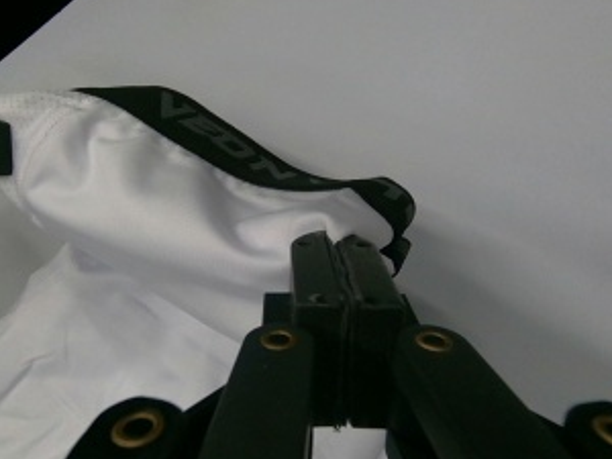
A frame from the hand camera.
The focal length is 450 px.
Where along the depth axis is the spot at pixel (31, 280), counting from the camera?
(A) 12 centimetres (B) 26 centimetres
B
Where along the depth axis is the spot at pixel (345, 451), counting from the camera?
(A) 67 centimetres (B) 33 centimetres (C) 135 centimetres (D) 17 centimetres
D
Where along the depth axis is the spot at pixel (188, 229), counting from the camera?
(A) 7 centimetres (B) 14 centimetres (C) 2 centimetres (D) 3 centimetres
B
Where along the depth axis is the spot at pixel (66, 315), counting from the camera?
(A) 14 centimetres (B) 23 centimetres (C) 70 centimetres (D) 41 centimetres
B
